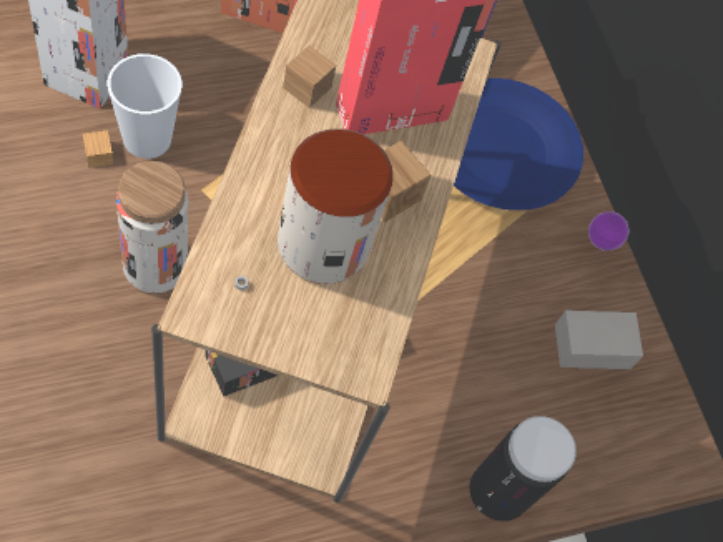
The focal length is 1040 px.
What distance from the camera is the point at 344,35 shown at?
0.944 metres

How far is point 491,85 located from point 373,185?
0.556 metres

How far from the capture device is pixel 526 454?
900mm

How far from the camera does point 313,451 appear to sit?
101.2 centimetres

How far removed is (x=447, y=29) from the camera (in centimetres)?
80.3

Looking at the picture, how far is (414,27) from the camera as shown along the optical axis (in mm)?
788

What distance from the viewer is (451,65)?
846 mm

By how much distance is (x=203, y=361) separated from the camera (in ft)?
3.405

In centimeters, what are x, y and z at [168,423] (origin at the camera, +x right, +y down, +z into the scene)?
(-18.9, 14.9, 100.1)

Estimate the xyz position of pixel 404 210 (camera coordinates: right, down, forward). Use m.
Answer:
(0.035, -0.049, 0.865)

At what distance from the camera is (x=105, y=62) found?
112.9 centimetres

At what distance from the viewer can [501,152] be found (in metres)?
1.226

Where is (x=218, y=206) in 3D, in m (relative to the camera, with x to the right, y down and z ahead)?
(-0.116, -0.052, 0.840)
